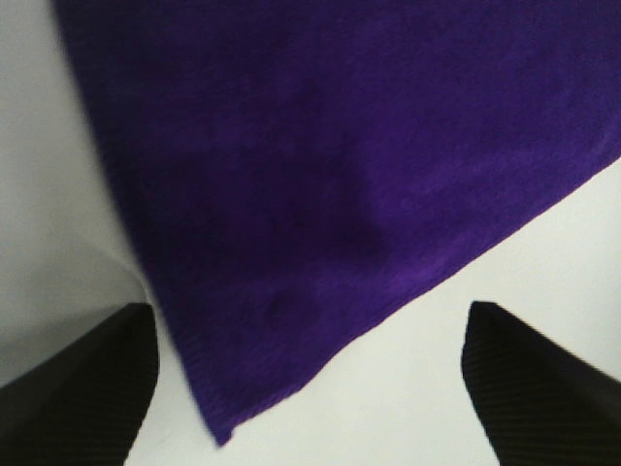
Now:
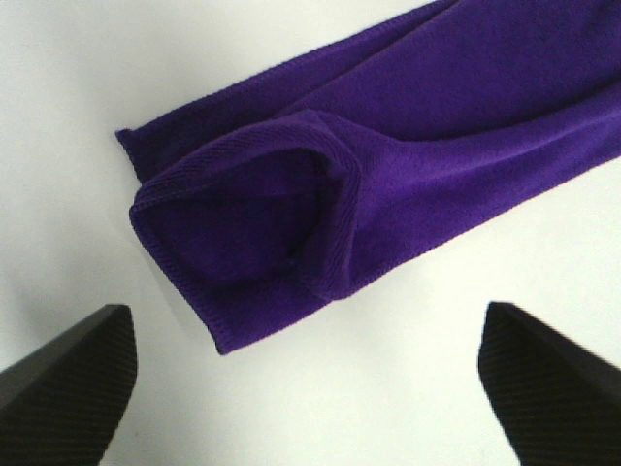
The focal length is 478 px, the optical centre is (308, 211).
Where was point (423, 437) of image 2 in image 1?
out of view
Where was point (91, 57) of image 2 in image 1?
out of view
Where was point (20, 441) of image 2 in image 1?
on the gripper
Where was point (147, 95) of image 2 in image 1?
out of view
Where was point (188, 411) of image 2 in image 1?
out of view
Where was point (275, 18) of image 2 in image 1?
out of view
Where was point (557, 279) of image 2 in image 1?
out of view
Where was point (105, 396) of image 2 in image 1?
on the gripper
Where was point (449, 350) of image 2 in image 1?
out of view
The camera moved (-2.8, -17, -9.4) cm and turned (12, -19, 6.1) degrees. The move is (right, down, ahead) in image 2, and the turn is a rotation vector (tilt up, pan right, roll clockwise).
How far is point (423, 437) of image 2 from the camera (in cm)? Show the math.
In image 1: out of view, so can't triangulate
Depth by eye ≈ 22.0 cm
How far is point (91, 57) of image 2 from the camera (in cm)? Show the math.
In image 1: out of view, so can't triangulate
Depth by eye ≈ 19.5 cm
